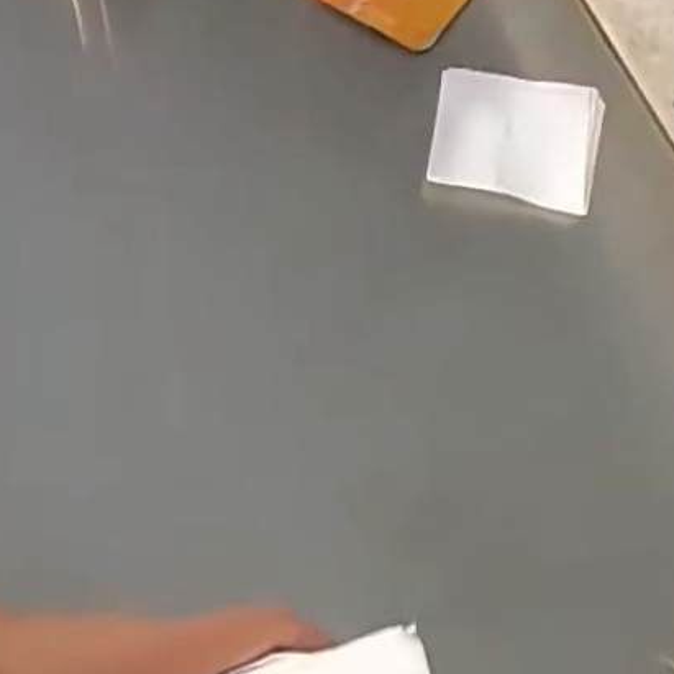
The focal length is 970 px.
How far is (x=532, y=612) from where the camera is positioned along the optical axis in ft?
1.651

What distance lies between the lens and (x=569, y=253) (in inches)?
23.68

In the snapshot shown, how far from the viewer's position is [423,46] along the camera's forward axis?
638 mm

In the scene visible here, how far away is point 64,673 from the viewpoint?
1.150ft

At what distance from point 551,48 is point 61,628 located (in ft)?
1.522

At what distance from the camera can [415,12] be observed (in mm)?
648

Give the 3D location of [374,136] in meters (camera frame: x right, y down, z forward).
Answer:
(0.025, -0.133, 0.627)

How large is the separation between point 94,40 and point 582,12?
0.364 m

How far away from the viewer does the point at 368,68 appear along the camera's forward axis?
0.641 meters

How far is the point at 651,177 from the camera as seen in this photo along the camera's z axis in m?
0.602

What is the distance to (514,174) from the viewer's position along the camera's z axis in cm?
59.1

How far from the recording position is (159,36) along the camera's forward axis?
70.8 centimetres

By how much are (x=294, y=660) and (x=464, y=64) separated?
40.1 centimetres

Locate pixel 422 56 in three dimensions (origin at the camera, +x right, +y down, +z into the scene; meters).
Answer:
(0.057, -0.189, 0.635)

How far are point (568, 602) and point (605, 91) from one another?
31.9 cm

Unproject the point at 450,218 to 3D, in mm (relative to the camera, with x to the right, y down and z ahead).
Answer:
(72, -77, 613)
